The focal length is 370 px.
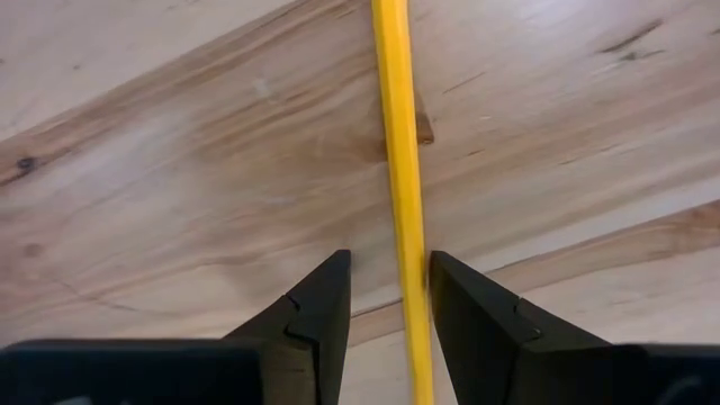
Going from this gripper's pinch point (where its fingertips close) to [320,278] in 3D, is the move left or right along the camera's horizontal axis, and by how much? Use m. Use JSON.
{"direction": "left", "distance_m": 0.020}

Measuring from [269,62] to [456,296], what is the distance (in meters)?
0.071

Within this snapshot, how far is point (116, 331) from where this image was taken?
5.06 inches

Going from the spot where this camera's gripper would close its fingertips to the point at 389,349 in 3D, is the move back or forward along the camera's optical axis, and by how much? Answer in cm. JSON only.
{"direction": "forward", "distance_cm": 1.8}

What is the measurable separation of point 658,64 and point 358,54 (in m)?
0.072

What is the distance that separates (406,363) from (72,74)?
13.3 centimetres

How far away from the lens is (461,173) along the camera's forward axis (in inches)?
3.91

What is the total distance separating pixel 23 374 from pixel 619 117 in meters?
0.119

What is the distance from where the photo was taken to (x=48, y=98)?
94 millimetres

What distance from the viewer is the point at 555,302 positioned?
0.384 ft

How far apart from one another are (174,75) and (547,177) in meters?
0.101

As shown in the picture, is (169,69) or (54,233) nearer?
(169,69)

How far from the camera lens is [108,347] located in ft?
0.113

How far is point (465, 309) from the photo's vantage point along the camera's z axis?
7.8 cm

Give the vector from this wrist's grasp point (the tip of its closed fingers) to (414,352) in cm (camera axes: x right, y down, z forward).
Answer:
(0.7, 3.0, 1.1)

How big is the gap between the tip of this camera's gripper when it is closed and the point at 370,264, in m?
0.008

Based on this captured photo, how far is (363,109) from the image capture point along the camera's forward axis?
0.305ft

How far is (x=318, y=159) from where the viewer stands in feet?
0.324

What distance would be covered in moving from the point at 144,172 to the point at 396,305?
86mm

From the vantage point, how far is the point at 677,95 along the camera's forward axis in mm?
89

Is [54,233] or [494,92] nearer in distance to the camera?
[494,92]

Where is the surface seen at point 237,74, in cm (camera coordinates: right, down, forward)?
(-3.1, -3.3, 9.0)

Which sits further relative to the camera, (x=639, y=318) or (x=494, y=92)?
(x=639, y=318)

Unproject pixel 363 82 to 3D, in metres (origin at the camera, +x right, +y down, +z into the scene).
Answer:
(0.000, -0.030, 0.090)

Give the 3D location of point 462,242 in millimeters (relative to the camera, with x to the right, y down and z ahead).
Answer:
(30, 11, 109)
